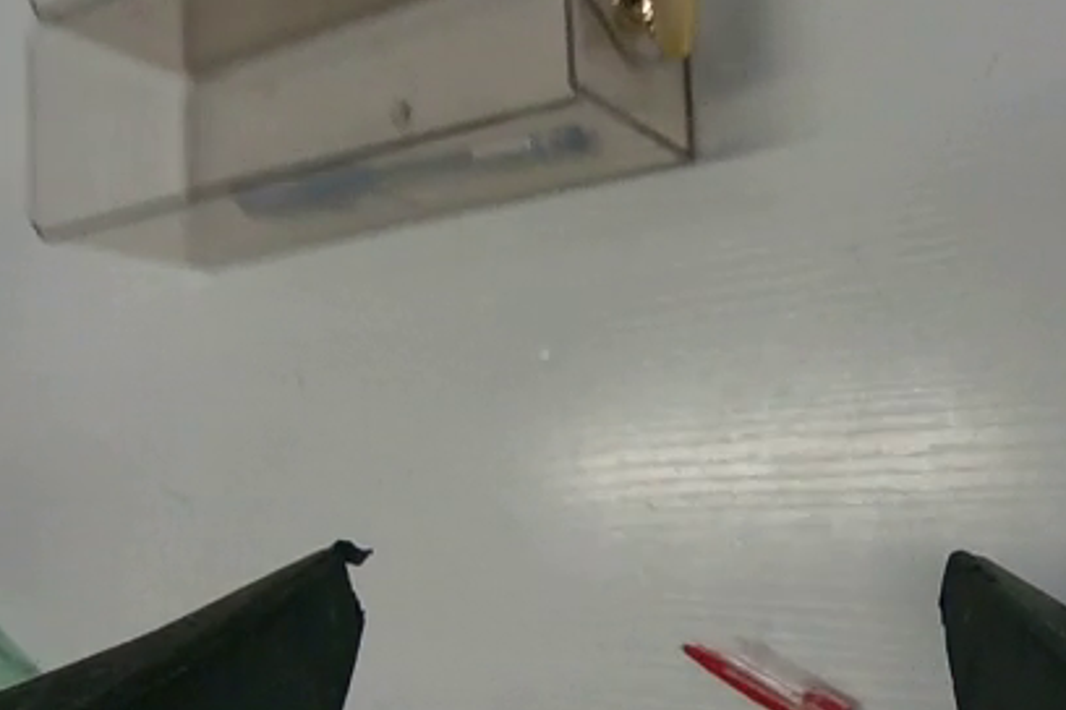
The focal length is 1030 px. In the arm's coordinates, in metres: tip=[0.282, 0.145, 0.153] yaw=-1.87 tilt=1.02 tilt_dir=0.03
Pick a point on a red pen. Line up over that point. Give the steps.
Red pen: at (753, 669)
Going straight down, the gripper lands at: (915, 548)
Gap right in the picture: about -0.047 m
Gap up in the picture: about -0.035 m
Picture right, in the arm's axes = (cos(yaw), sin(yaw)) = (cos(-1.87), sin(-1.87)) = (-0.295, -0.956)
Picture up, in the arm's axes = (-sin(yaw), cos(yaw)) = (0.956, -0.295)
Move = gap right * picture right + gap up * picture up = -0.047 * (-0.295, -0.956) + (-0.035) * (0.956, -0.295) = (-0.020, 0.055) m
Goal = tip + move = (0.282, 0.145) + (-0.020, 0.055) = (0.262, 0.200) m
Length of the move = sqrt((-0.020)^2 + 0.055^2) = 0.059 m
Already lined up (within 0.02 m)? 0.059 >= 0.02, so no
